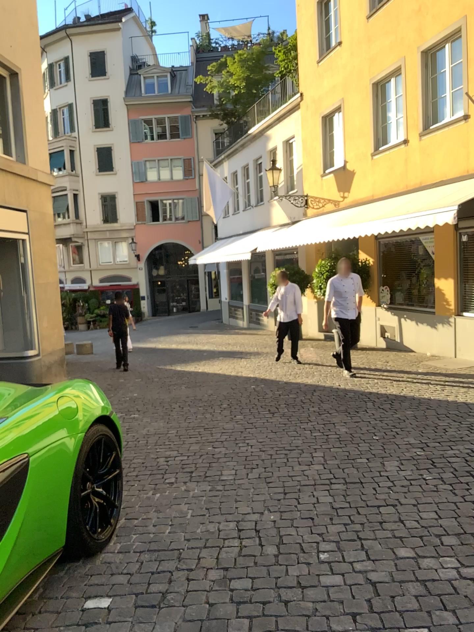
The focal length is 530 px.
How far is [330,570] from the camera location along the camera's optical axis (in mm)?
2459

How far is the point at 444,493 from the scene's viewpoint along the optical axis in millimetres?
3248

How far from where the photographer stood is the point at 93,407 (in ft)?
8.88

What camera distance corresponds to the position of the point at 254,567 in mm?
2539

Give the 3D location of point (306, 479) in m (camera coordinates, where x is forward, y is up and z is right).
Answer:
(3.72, -1.20, 0.50)

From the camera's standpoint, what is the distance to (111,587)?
247 cm

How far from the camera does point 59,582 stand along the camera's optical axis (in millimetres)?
2561

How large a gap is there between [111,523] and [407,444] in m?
2.41

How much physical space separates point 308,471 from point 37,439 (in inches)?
85.3

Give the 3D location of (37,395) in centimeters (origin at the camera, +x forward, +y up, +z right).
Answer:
(267, -44, -101)

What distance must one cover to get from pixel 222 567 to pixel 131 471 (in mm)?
1760

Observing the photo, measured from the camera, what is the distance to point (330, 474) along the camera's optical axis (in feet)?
12.4

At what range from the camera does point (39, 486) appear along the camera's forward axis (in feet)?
7.66

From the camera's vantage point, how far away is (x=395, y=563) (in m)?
2.47

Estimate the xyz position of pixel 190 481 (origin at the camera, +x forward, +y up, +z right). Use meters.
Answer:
(3.84, -1.26, -0.33)
